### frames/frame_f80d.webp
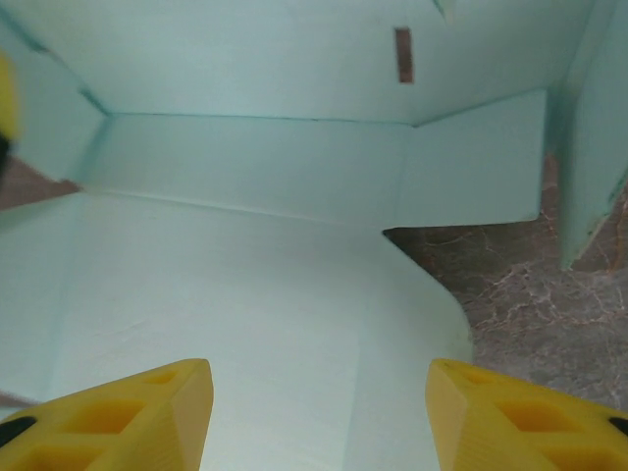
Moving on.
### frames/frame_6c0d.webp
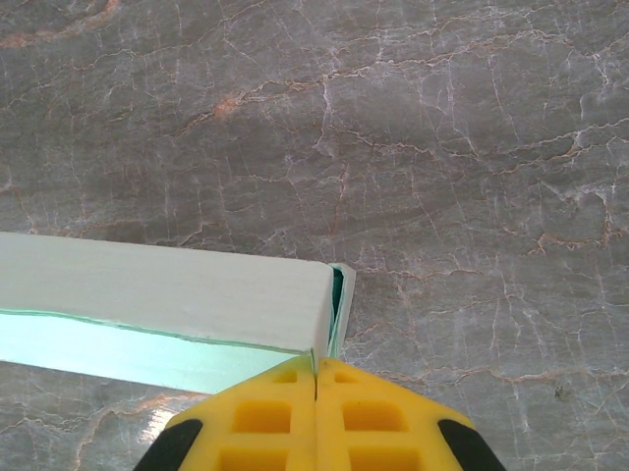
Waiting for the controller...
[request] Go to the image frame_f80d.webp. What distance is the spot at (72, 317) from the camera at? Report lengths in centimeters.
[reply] From where the picture was taken, the spot at (72, 317) is about 17.3 centimeters away.
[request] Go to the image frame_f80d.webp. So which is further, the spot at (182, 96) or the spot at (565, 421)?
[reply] Ranking the spot at (182, 96) and the spot at (565, 421) by depth, the farther comes out as the spot at (182, 96).
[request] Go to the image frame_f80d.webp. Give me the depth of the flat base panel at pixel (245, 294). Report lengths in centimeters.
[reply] The range from the camera to the flat base panel at pixel (245, 294) is 15.8 centimeters.
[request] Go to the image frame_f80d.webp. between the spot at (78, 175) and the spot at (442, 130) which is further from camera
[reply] Of the spot at (78, 175) and the spot at (442, 130), the one with the larger depth is the spot at (78, 175).
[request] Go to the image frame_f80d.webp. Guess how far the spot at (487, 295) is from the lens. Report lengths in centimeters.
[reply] The camera's distance to the spot at (487, 295) comes out to 15.3 centimeters.
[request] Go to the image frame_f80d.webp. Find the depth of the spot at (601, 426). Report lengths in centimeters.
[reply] The camera depth at the spot at (601, 426) is 6.2 centimeters.
